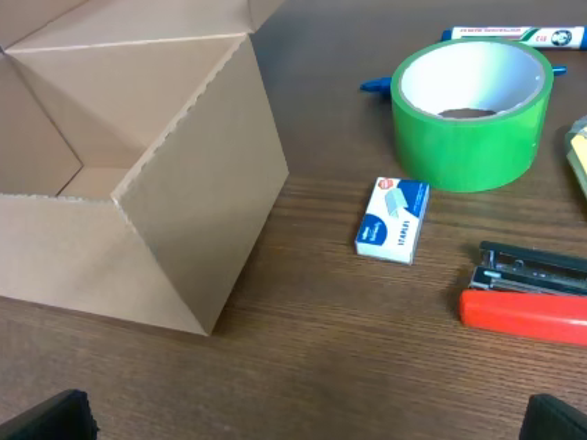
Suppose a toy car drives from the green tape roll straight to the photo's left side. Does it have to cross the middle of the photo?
yes
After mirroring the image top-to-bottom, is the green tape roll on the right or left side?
right
